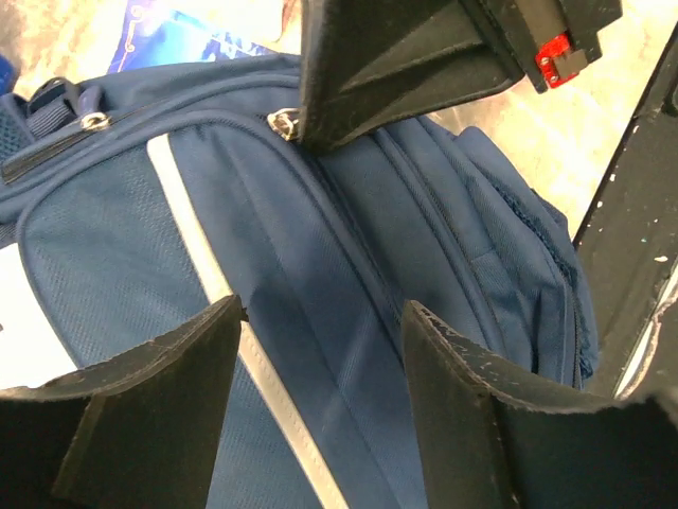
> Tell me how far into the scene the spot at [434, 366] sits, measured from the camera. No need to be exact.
Around 0.10 metres.
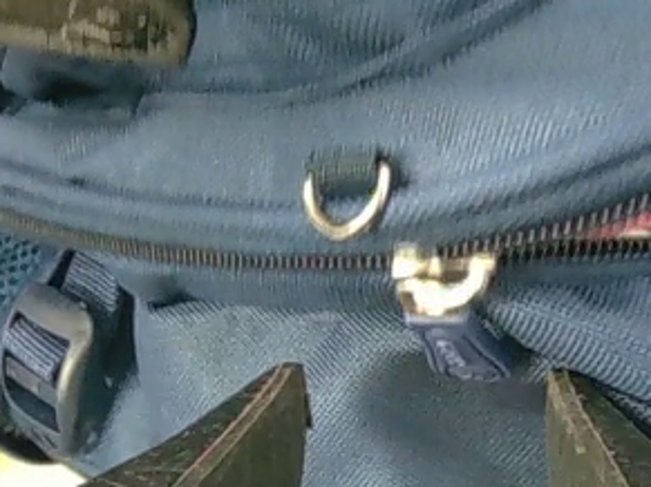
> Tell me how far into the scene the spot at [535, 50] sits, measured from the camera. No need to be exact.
Around 0.10 metres.
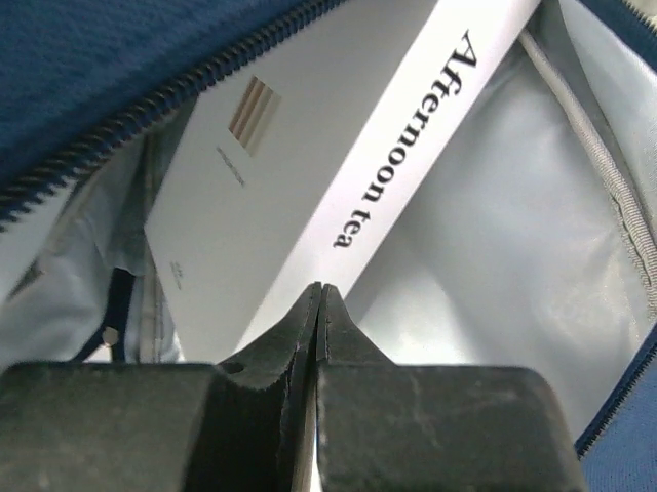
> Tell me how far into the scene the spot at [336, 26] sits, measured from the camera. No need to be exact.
Around 0.17 metres.
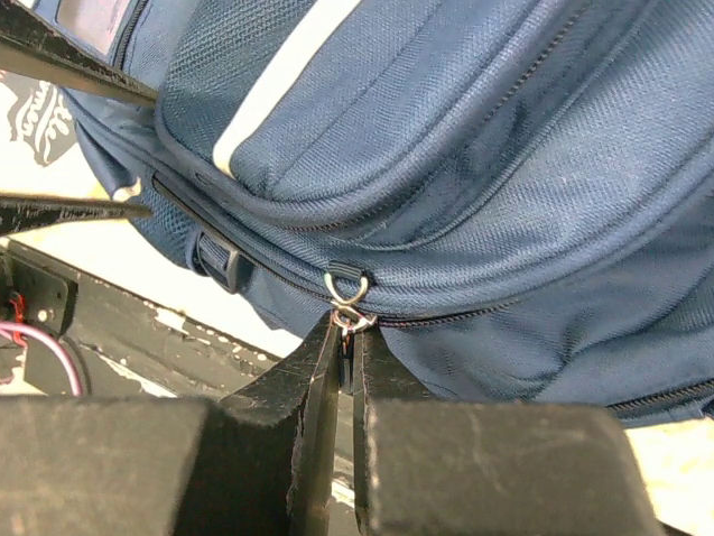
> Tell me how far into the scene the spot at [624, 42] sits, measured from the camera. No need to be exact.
Around 0.11 metres.
